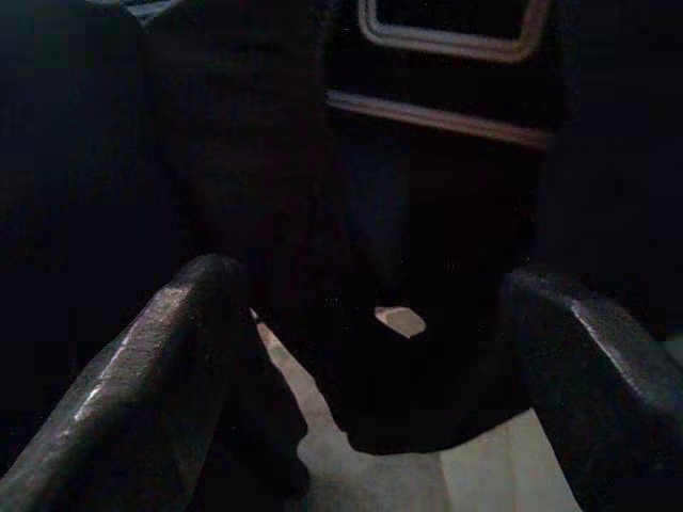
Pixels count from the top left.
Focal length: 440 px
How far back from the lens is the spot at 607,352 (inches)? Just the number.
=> 2.5
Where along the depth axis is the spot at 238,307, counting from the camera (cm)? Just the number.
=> 9.3
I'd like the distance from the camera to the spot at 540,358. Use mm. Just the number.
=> 84
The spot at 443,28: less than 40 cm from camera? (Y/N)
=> Y
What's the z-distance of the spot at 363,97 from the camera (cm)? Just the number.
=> 20.0
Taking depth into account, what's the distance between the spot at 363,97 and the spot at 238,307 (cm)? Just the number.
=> 13.9
